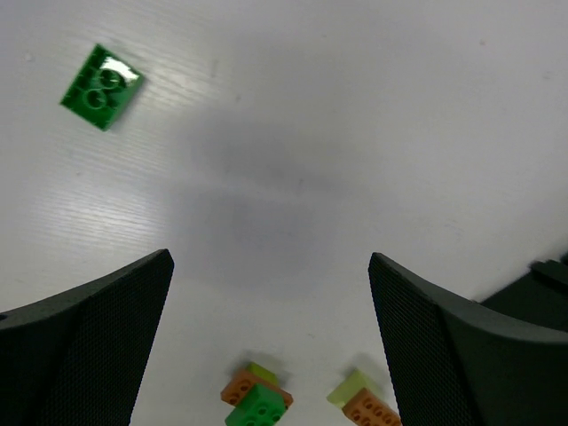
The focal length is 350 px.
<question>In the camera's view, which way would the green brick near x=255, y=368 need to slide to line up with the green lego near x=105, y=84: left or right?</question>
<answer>left</answer>
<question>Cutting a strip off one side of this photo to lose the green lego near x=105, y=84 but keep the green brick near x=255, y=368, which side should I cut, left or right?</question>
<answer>left</answer>
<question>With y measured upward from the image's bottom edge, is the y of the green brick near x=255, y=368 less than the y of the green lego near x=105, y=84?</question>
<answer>yes</answer>
